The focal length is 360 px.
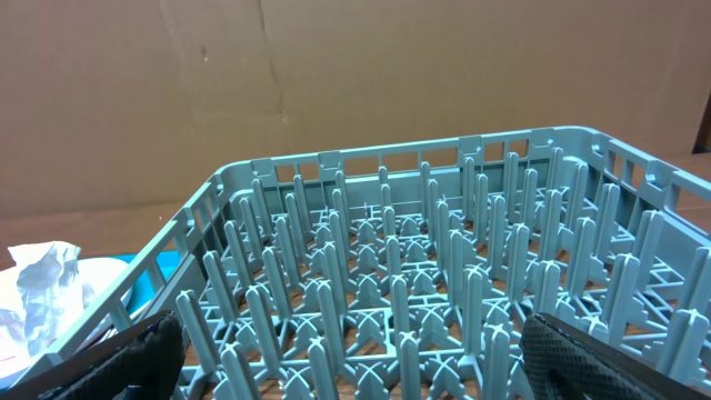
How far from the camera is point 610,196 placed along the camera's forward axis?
1.153 ft

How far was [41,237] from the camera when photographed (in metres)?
0.610

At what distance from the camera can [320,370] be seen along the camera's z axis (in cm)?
20.7

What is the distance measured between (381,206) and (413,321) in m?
0.184

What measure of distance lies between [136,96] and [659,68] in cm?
82.5

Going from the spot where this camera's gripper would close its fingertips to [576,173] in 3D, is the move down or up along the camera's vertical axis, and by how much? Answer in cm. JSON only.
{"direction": "up", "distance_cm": 6.3}

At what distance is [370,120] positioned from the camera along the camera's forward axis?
0.591 m

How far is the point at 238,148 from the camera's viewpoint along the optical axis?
618mm

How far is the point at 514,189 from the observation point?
1.532ft

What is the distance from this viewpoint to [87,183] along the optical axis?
2.159 feet

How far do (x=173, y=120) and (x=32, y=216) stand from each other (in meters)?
0.372

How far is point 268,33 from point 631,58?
0.550 m

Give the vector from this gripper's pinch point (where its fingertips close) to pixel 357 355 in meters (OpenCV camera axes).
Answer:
(0.004, 0.098, 0.210)

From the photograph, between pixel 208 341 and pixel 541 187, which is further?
pixel 541 187

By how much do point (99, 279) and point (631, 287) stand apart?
51.9 cm

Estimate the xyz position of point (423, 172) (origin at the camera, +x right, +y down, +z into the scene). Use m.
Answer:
(0.090, -0.032, 0.454)

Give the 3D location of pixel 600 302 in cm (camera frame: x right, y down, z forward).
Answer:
(22.0, 9.3, 31.7)

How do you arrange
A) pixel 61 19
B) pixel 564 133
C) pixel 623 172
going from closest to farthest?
pixel 623 172 < pixel 564 133 < pixel 61 19

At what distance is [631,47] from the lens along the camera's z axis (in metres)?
0.533

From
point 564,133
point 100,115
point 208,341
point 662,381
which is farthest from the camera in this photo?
point 100,115

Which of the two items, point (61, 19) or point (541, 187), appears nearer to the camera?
point (541, 187)

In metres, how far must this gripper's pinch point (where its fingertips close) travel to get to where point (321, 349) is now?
0.119

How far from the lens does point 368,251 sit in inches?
15.97

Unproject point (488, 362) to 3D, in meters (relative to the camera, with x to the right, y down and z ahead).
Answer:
(0.083, 0.101, 0.220)

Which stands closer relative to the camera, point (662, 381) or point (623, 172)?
point (662, 381)

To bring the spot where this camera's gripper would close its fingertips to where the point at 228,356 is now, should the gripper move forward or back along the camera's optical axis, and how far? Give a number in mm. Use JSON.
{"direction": "forward", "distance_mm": 113}

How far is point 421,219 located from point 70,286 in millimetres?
387
